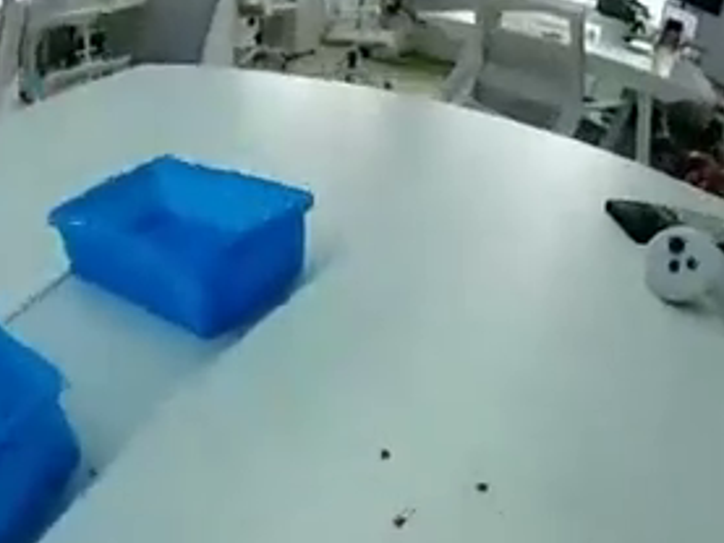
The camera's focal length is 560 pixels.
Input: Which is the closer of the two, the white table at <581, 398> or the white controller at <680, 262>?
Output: The white table sits closer.
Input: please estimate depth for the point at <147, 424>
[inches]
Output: Roughly 10.7 inches from the viewpoint.
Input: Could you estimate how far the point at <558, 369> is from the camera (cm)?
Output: Roughly 32.5 centimetres from the viewpoint.
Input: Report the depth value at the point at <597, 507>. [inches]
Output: The depth is 9.4 inches.
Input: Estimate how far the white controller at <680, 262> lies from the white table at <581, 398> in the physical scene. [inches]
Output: It comes to 7.3 inches.
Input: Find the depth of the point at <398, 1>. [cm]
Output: Approximately 432.3 centimetres.
